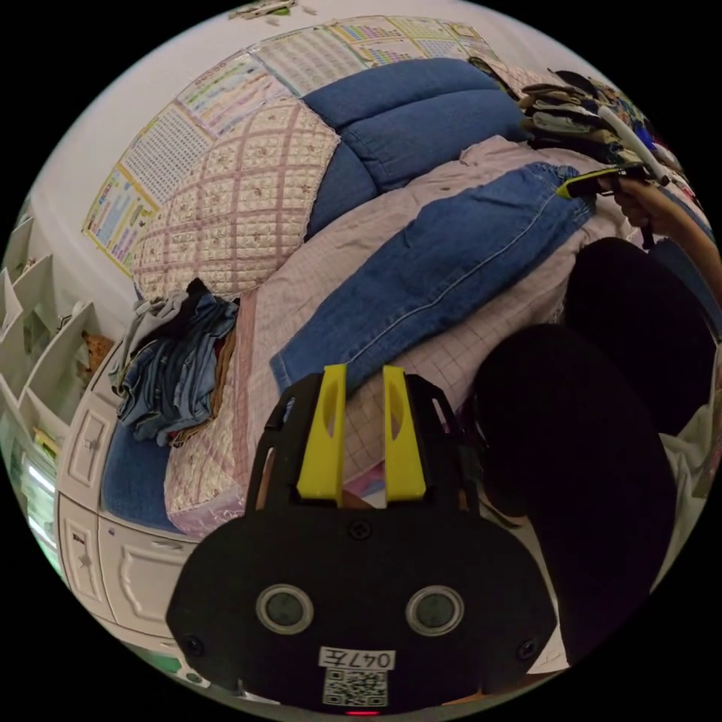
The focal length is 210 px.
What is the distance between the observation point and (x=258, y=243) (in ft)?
3.973

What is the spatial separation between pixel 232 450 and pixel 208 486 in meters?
0.278

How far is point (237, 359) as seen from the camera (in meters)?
1.005

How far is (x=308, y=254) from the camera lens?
1202 mm

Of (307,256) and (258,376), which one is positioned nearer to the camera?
(258,376)

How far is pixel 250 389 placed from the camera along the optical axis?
0.774 meters

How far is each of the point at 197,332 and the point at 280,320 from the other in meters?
0.613

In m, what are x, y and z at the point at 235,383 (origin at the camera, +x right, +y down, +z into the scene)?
(-0.620, 0.062, 0.903)

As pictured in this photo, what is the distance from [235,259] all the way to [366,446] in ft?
5.087

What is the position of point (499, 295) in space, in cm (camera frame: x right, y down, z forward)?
(32.7, -18.0, 43.9)

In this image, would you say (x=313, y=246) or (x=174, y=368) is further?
(x=313, y=246)

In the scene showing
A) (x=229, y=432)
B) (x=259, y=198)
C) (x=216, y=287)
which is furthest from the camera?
(x=216, y=287)

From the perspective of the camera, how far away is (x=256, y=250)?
123.8cm

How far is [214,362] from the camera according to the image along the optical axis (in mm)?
1081

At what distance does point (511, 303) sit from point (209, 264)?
181.8 centimetres

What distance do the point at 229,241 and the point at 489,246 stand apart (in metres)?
1.586

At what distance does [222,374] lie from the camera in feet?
3.477

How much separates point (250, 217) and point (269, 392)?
1.265 metres

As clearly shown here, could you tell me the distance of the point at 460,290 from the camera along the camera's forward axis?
478 mm

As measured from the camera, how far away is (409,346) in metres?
0.496

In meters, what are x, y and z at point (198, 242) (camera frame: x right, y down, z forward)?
(-1.265, -0.962, 1.127)

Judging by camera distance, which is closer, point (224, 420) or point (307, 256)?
point (224, 420)

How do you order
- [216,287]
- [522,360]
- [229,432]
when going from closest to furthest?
1. [522,360]
2. [229,432]
3. [216,287]
